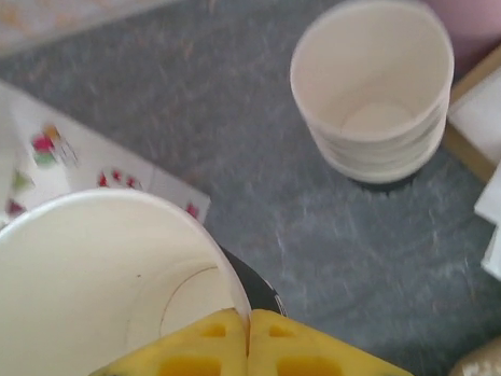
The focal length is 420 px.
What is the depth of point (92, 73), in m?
0.55
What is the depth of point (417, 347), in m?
0.34
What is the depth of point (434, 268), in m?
0.35
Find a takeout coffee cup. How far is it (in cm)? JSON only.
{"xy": [372, 63], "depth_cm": 24.7}
